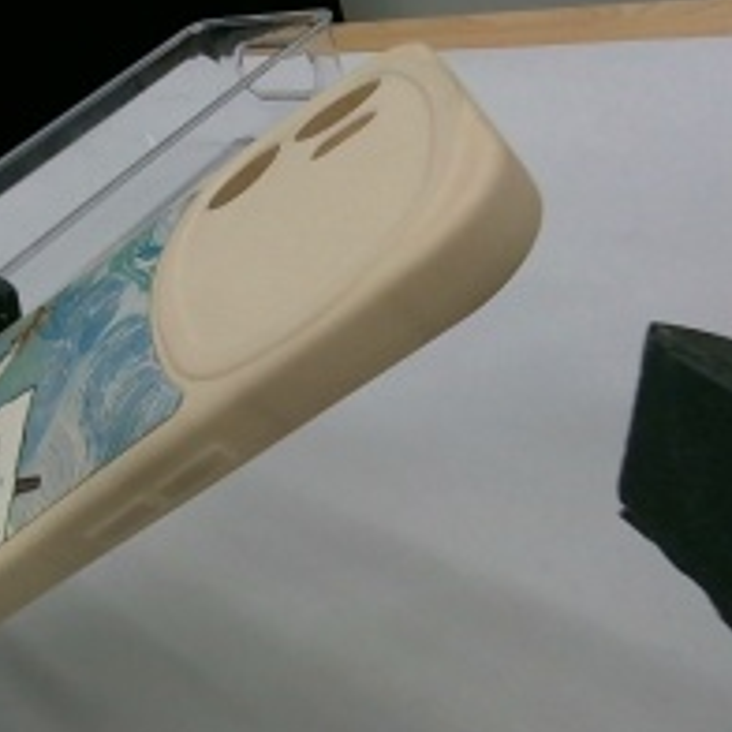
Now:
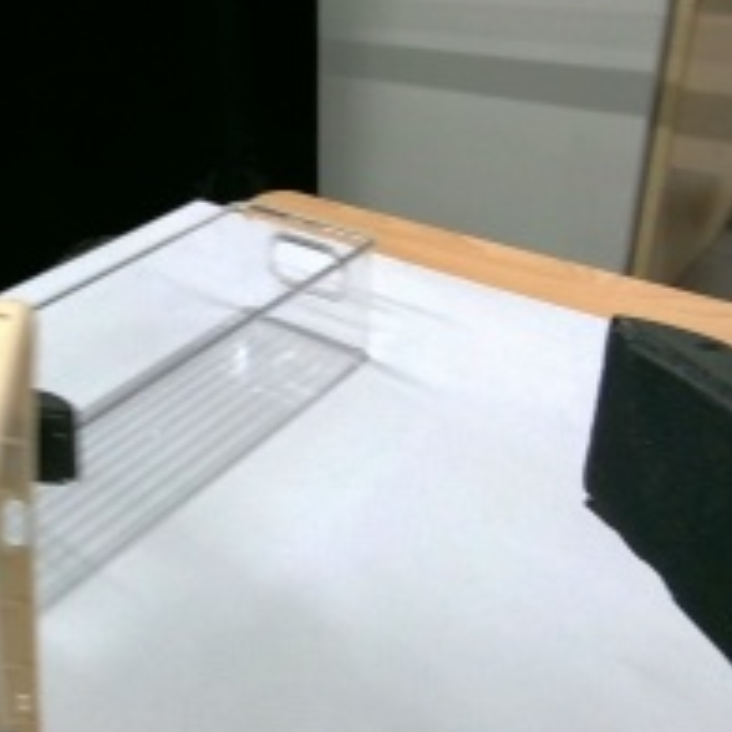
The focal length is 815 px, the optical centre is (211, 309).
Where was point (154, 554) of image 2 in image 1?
hidden
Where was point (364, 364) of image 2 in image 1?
hidden
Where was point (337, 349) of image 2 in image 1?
hidden
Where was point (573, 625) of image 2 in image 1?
[599, 346]
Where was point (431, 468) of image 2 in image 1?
hidden
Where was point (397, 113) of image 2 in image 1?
out of view
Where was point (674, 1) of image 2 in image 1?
out of view
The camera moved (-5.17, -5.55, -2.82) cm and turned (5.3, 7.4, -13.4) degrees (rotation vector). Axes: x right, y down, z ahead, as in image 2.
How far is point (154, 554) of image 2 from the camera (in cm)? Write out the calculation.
Match in image 1: hidden, so can't triangulate
Depth ≈ 34.8 cm
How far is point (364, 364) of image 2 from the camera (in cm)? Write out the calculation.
Match in image 1: hidden, so can't triangulate
Depth ≈ 45.5 cm
